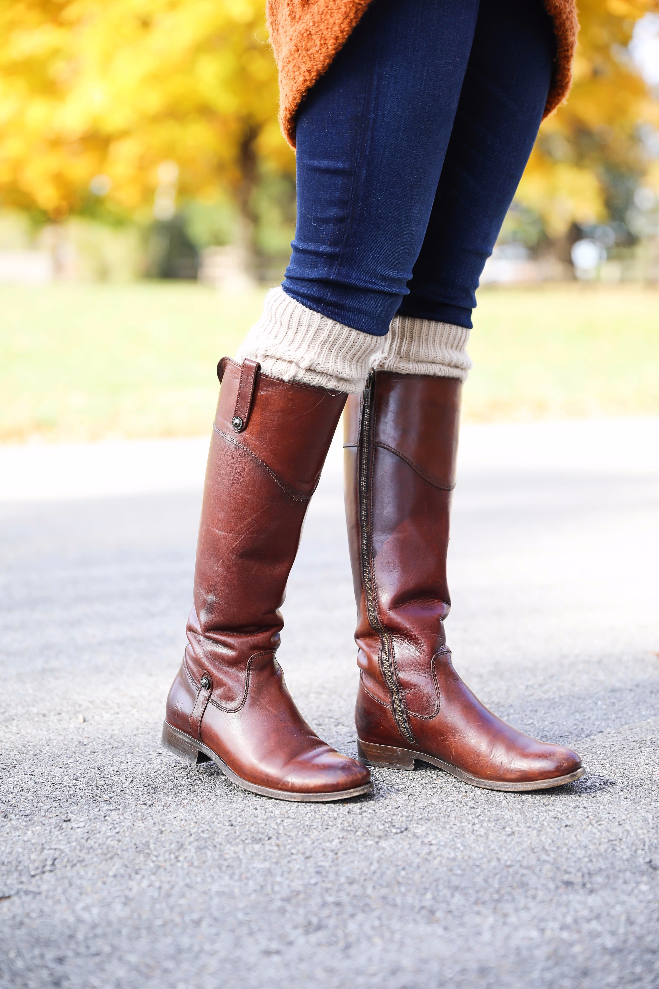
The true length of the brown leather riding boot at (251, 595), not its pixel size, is 0.42 meters.
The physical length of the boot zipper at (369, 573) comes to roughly 0.38 meters.
